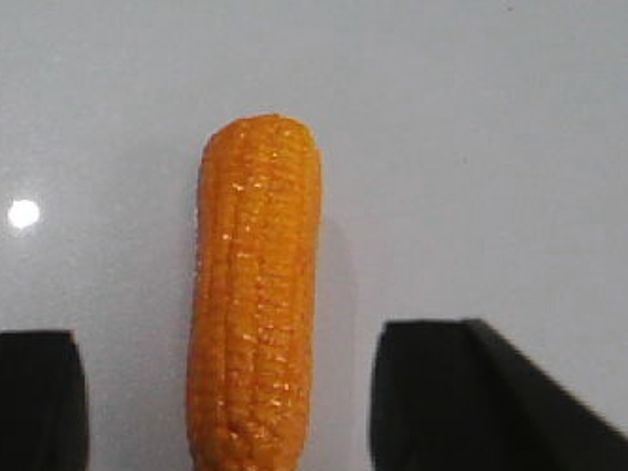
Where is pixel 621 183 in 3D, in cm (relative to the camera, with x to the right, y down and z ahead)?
(11.6, -2.1, 37.0)

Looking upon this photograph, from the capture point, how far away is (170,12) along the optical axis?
403 mm

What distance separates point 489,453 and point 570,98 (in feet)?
1.04

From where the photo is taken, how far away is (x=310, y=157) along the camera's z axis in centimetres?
32.2

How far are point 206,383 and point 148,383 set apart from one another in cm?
5.1

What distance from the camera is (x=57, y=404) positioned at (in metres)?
0.10

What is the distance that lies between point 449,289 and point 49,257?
146mm

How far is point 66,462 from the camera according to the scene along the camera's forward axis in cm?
10.0

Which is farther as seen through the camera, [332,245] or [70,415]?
[332,245]

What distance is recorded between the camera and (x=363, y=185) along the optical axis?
36.3cm

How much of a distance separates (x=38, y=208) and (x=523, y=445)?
28.7 cm

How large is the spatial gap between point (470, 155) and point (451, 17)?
2.86 inches

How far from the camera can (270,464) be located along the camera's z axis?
262 mm

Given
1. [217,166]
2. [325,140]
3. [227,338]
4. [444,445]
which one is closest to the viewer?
[444,445]

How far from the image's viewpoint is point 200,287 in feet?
0.97

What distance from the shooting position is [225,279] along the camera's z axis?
0.29 m

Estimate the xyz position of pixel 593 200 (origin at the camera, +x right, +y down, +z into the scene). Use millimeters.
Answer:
(104, -14, 365)

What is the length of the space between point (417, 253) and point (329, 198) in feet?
0.13

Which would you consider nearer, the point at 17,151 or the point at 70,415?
the point at 70,415

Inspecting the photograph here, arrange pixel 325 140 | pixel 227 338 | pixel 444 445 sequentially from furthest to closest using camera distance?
pixel 325 140 → pixel 227 338 → pixel 444 445

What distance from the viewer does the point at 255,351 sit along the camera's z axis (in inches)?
11.04

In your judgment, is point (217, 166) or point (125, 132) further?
point (125, 132)

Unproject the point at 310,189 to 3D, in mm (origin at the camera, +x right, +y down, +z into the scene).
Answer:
(-1, -16, 316)
